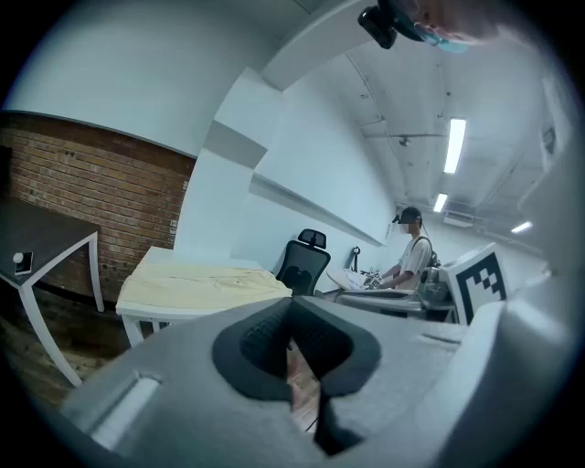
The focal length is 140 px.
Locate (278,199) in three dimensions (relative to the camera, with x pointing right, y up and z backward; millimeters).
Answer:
(-143, 326, -1420)

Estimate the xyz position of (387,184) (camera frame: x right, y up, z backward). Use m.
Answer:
(2.584, 1.266, -3.210)

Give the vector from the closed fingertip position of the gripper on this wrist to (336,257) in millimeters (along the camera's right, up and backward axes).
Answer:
(837, -449, -2389)

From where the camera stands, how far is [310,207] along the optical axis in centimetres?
173.8

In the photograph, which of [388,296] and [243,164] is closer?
[388,296]

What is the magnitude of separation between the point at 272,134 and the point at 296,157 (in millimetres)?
440

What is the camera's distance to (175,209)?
0.870 m

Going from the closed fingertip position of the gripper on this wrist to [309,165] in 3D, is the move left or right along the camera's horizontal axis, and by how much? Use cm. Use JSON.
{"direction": "right", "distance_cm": 17.9}

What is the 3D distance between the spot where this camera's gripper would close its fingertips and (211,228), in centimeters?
99.4

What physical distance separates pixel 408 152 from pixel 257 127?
2.692m

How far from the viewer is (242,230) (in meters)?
1.257

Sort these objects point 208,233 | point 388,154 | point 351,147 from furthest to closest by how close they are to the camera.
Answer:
point 388,154
point 351,147
point 208,233

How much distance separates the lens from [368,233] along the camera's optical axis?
9.639 ft

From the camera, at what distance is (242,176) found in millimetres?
961

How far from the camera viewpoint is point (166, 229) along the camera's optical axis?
85.3 centimetres

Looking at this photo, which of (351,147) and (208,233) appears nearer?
(208,233)

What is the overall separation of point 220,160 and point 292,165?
0.664 metres

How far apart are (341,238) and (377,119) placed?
2.059m

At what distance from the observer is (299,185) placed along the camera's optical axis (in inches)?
53.61

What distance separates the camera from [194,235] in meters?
0.843

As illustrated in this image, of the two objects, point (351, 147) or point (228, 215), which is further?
point (351, 147)

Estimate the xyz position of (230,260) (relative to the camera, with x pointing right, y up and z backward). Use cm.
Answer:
(-47.6, -22.9, -101.0)

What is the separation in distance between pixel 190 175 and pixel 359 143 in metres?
2.427

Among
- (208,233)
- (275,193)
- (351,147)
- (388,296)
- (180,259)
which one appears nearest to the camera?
(388,296)

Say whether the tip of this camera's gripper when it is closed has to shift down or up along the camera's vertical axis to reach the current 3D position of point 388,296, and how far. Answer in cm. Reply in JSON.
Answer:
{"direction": "down", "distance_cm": 3.8}

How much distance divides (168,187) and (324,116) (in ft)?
5.795

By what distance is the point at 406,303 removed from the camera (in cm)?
10.7
